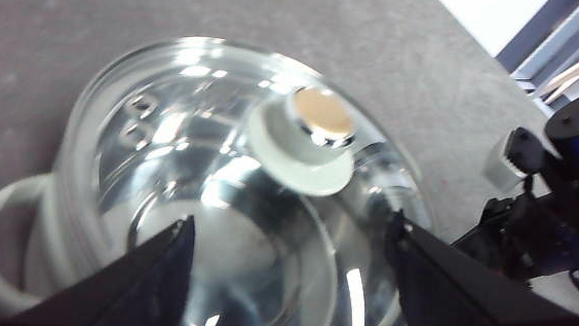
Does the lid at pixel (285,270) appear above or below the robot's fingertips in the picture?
Below.

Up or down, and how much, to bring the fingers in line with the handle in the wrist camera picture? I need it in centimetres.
Down: 6.2cm.

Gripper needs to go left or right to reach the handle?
Left.

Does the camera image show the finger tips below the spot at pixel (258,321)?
No.

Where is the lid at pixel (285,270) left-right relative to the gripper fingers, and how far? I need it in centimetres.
Left: 0.5cm.

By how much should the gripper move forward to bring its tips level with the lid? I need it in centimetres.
Around 21.0cm.

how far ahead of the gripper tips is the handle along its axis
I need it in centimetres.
Around 4.6cm.

